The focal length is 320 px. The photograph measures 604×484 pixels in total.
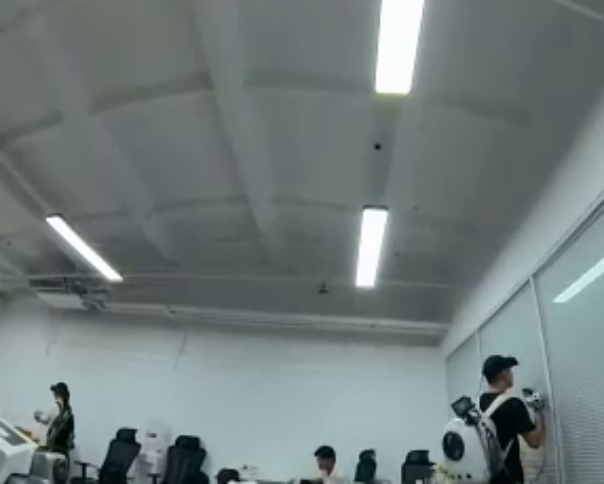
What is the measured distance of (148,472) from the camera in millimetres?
3031

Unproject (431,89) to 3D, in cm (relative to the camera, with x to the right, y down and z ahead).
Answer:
(92.7, -120.1, 230.7)

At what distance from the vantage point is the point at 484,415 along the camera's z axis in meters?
1.414

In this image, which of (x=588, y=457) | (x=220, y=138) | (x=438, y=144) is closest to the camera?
(x=588, y=457)

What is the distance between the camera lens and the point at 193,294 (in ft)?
14.765

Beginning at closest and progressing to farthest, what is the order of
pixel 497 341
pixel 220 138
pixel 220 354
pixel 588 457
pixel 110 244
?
pixel 588 457, pixel 497 341, pixel 220 138, pixel 220 354, pixel 110 244

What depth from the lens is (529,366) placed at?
1715mm

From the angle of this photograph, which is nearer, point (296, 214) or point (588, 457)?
point (588, 457)

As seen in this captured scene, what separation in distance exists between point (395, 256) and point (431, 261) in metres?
0.463

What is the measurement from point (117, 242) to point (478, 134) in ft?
15.266

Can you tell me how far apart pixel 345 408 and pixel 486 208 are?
2.745 m

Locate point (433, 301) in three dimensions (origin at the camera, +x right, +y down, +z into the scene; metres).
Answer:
(1.771, 0.758, 4.024)

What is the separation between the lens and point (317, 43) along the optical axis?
2280 millimetres

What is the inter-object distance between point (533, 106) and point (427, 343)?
2.942 metres

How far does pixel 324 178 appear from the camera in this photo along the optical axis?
3.282 m

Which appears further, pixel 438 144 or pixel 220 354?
pixel 220 354

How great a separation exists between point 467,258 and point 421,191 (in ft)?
3.096

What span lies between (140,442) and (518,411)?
3975 mm

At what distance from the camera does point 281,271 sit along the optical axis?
440.9 cm

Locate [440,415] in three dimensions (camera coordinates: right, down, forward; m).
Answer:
(1.613, 2.032, 3.173)

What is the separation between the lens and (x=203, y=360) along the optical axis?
3979 mm

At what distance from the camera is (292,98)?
267.3 centimetres

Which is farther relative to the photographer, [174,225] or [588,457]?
[174,225]
